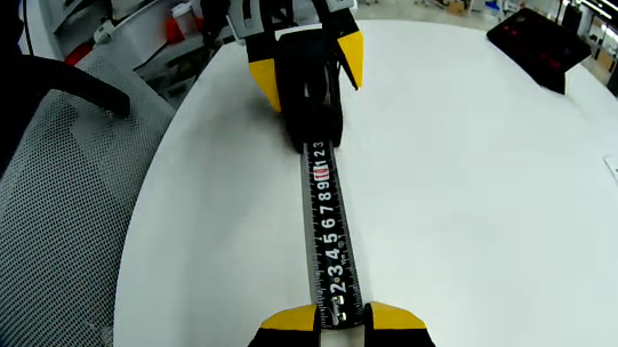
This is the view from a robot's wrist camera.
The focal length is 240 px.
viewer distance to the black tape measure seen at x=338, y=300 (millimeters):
116
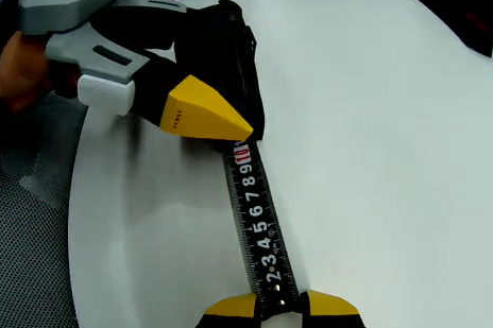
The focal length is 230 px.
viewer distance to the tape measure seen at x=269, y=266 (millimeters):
110
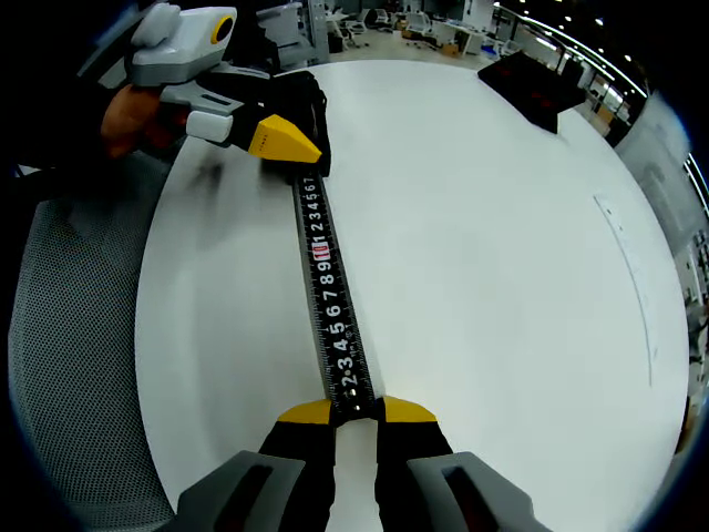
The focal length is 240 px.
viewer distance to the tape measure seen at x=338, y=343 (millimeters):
115
